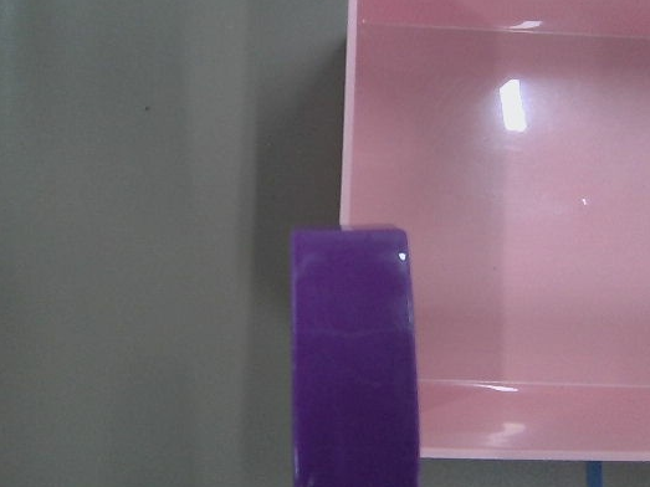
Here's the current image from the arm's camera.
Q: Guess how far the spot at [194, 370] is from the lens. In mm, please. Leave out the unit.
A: 358
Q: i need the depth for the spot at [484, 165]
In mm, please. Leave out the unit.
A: 368
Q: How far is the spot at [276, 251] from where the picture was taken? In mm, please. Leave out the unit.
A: 361
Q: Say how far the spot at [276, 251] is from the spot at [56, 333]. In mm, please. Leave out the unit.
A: 144
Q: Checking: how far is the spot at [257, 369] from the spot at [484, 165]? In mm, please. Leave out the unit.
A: 192
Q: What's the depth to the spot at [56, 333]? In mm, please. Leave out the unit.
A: 354
